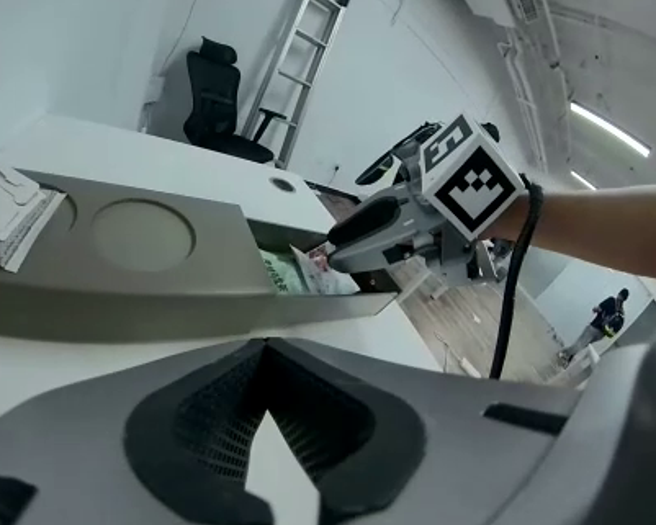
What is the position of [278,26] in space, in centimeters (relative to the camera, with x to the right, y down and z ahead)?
(-29.4, -191.5, 144.4)

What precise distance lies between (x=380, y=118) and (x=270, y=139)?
138.0cm

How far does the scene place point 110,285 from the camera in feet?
0.353

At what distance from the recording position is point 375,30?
183.8cm

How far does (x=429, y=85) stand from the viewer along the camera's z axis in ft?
8.697

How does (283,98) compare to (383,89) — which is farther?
(383,89)

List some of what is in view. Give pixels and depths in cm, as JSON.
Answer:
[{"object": "tray wall", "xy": [133, 293], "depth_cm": 11.6}]

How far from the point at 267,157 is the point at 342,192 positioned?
1764 millimetres

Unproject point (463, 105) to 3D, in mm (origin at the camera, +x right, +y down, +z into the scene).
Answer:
(2186, -2241, 3211)

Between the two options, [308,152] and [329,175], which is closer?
[308,152]

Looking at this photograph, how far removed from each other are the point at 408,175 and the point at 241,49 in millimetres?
2126

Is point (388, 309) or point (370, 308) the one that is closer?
point (370, 308)

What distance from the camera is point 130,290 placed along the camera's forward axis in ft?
0.377

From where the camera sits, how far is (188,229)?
0.179m

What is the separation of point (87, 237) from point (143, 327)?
7.5 cm

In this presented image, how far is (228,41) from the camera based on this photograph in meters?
1.340

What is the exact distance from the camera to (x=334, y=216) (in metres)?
2.710

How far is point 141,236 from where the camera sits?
14.3 centimetres
